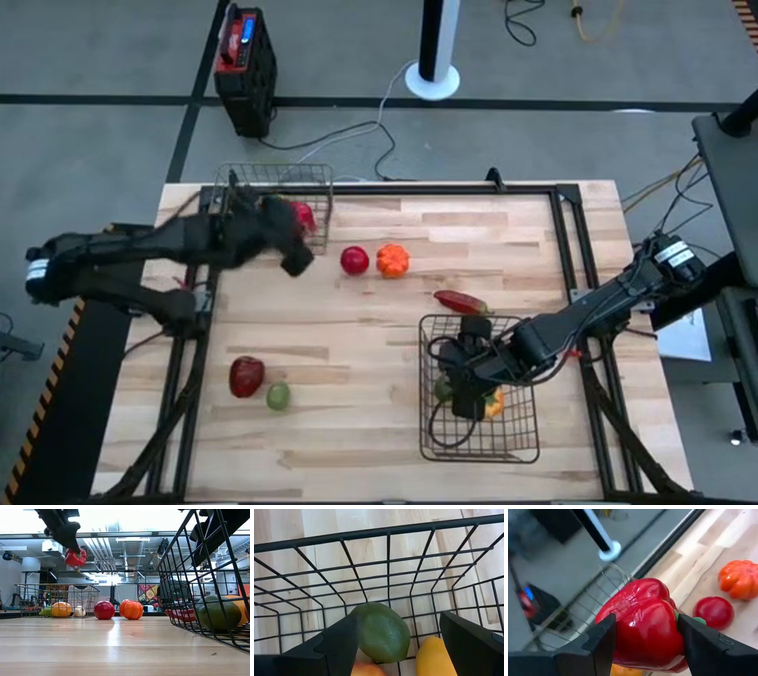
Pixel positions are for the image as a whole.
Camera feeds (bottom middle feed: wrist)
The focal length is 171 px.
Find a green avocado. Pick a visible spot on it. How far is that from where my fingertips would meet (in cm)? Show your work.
Where the fingertips would meet: at (404, 619), depth ≈ 10.9 cm
Green avocado: at (380, 632), depth ≈ 16.7 cm
Ahead = object depth − fingertip depth = 16.7 − 10.9 = 5.8 cm
Right of the fingertips ≈ -1.8 cm
Down from the fingertips ≈ 2.2 cm
Straight-line distance = √(ahead² + right² + down²) = √(5.8² + (-1.8)² + 2.2²) = 6.5 cm
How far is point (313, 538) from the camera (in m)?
0.098
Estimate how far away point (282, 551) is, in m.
0.226
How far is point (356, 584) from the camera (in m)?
0.222
